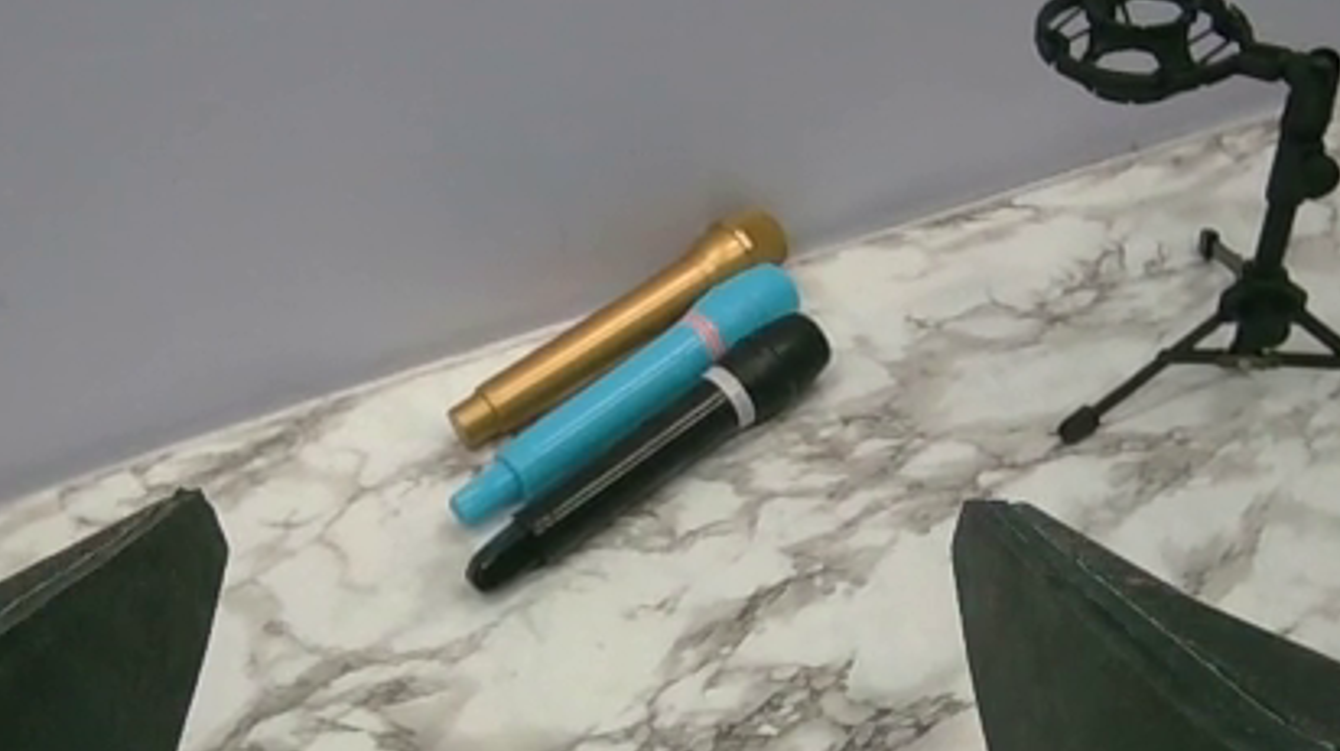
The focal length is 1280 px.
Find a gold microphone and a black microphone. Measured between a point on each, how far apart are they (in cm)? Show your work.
Gold microphone: pixel (739, 245), depth ≈ 76.0 cm
Black microphone: pixel (782, 359), depth ≈ 69.5 cm
Difference across the image ≈ 7.1 cm
Depth difference = 76.0 - 69.5 = 6.5 cm
Straight-line distance = √(difference across the image² + depth difference²) = √(7.1² + 6.5²) = 9.6 cm
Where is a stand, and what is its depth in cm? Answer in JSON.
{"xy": [1136, 37], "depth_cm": 61.3}
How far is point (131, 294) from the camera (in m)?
0.69
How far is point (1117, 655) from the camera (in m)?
0.10
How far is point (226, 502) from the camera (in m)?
0.73
